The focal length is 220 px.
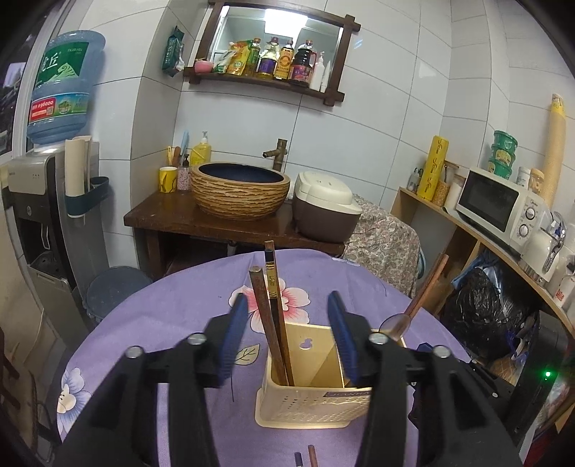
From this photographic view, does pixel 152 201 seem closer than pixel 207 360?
No

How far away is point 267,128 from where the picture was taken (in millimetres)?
952

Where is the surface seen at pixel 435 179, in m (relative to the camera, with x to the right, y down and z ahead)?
(0.766, -0.321, 0.936)

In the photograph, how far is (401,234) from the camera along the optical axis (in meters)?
0.775

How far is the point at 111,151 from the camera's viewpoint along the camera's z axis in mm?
538

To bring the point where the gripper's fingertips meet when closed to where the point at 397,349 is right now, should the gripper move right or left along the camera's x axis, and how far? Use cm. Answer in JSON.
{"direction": "right", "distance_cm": 4.1}

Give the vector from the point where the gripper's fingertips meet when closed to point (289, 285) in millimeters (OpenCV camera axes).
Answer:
(3, 64, 349)

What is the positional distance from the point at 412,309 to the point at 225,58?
3.517 feet

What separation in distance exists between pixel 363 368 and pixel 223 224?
67.5 centimetres

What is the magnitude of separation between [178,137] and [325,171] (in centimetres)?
77.0

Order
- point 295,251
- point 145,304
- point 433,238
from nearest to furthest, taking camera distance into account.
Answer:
1. point 145,304
2. point 295,251
3. point 433,238

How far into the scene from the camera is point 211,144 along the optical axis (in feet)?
3.111

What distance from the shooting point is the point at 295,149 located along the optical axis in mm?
1019

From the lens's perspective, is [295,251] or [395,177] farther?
[395,177]

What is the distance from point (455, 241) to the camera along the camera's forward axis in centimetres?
90.8

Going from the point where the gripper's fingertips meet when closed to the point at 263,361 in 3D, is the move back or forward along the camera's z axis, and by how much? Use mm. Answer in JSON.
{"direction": "forward", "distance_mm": 169}

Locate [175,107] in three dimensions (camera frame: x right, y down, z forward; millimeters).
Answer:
(-528, -627, 796)

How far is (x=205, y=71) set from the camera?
2.287 ft

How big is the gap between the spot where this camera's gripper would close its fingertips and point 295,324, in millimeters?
81

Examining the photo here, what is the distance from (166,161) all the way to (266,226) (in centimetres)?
62.0

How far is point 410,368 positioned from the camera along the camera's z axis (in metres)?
0.061

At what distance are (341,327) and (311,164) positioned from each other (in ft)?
3.495

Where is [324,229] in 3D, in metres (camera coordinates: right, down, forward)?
(0.116, -0.037, 0.698)

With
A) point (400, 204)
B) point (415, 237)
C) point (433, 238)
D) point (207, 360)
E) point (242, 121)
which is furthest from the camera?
point (400, 204)

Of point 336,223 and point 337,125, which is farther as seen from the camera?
point 337,125

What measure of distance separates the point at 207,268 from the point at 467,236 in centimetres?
115.1

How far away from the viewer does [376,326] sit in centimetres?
41.3
